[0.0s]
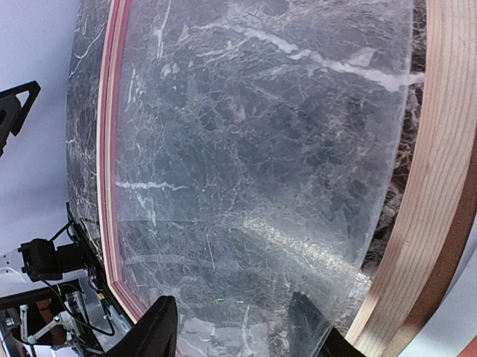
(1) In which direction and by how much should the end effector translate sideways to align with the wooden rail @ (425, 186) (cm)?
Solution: right by 7.6 cm
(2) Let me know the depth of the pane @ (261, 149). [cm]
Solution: 13.8 cm
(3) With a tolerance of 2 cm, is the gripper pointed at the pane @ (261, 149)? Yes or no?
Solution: no
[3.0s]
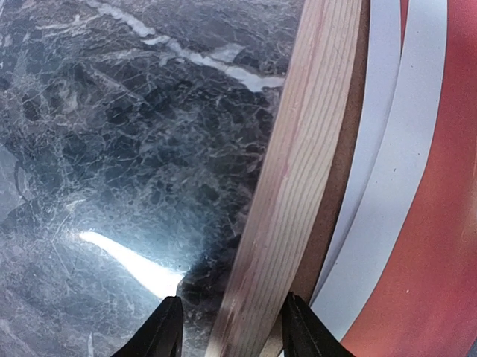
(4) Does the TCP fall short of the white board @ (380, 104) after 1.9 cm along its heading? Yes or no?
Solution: yes
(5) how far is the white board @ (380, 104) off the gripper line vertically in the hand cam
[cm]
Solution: up by 7.6 cm
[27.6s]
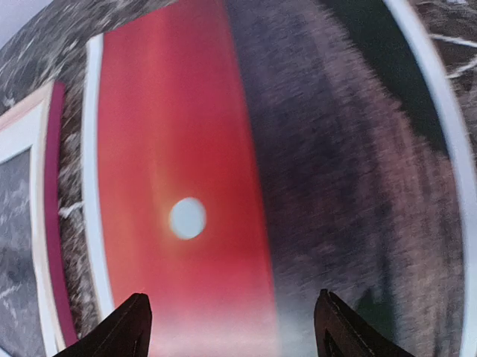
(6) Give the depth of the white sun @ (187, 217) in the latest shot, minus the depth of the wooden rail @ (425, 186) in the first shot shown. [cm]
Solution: 8.7 cm
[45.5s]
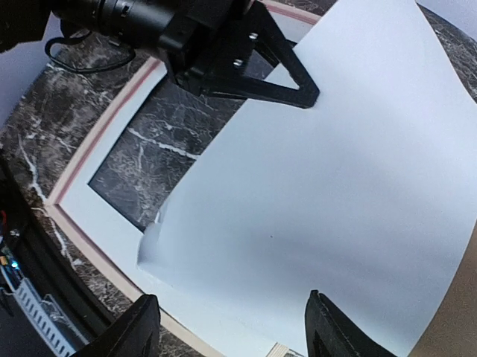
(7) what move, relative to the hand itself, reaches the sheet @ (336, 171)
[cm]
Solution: right by 7.1 cm; up by 2.0 cm; forward by 9.0 cm
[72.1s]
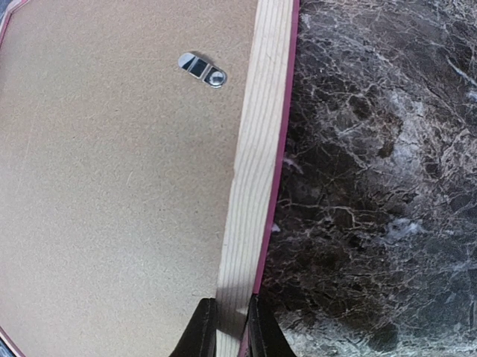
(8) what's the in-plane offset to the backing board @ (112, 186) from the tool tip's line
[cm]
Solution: left by 6.7 cm; up by 2.7 cm
